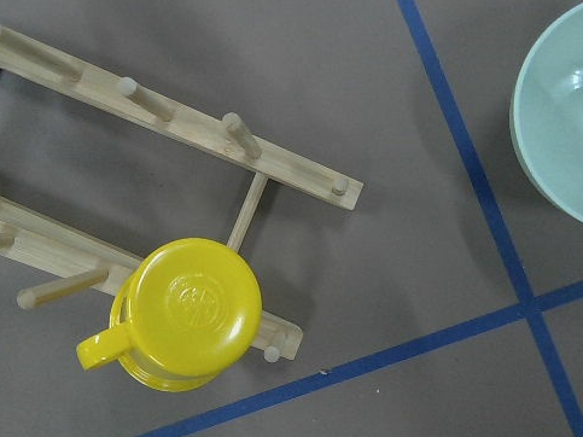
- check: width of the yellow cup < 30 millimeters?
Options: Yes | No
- No
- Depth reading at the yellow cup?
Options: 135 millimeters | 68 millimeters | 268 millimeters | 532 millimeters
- 268 millimeters
